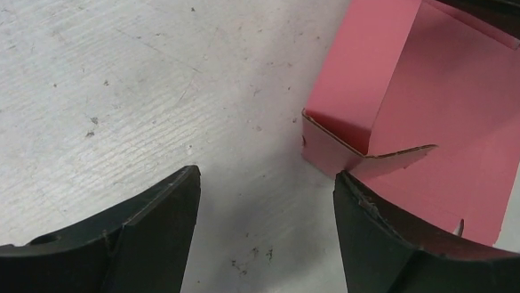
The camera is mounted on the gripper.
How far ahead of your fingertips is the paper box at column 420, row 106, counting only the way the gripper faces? 0.064m
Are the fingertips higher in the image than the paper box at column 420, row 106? no
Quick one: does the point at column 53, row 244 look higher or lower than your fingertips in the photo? lower
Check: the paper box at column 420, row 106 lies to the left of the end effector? no
